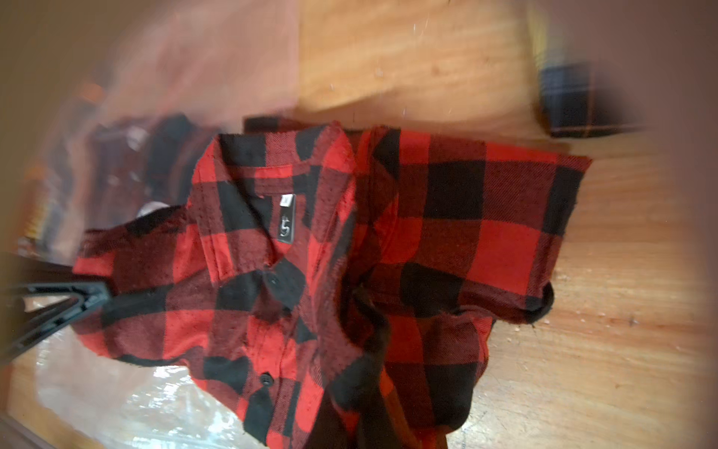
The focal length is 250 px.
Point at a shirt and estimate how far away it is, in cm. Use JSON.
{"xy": [327, 381], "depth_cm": 7.5}
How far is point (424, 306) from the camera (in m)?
0.180
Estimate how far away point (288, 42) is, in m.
0.294
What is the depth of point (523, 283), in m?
0.167
